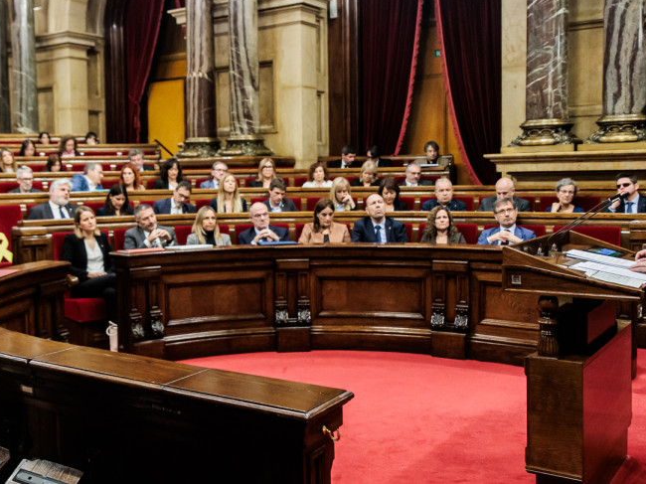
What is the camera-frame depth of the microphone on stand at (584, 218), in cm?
261.3
